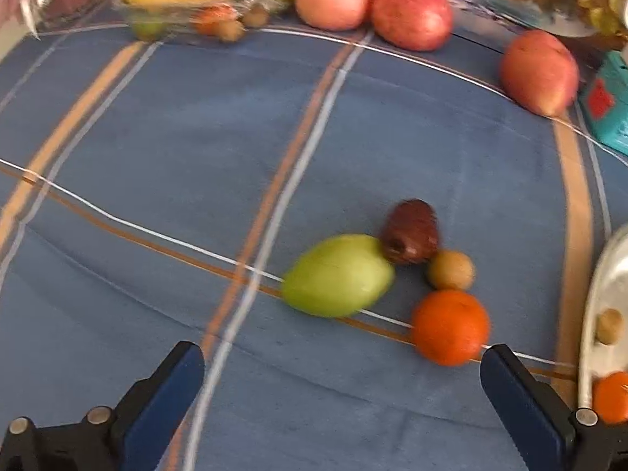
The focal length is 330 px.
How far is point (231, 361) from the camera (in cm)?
15.9
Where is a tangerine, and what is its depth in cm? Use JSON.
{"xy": [449, 323], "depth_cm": 14.5}
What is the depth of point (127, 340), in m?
0.156
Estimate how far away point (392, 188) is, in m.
0.205
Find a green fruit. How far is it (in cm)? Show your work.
Position in the image: (344, 274)
Endpoints: (288, 304), (382, 254)
Apparent span = sqrt((382 - 288)^2 + (304 - 254)^2) = 106 px
Actual span ≈ 5.0 cm
Distance = focal length * actual span / apparent span = 330 * 5.0 / 106 = 15.6 cm
